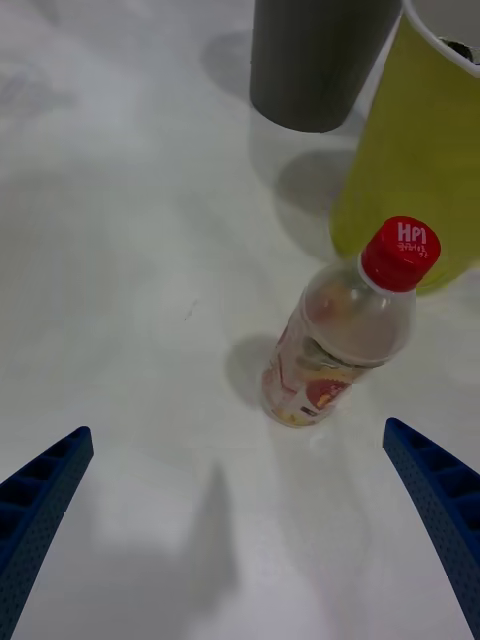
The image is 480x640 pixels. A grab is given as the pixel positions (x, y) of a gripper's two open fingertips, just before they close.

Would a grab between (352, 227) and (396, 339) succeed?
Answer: Yes

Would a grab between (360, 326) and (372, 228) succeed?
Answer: Yes

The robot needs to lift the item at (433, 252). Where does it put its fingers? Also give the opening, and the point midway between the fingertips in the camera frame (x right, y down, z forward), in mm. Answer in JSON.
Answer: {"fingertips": [[308, 275], [455, 303]], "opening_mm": 79, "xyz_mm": [75, -17, 201]}

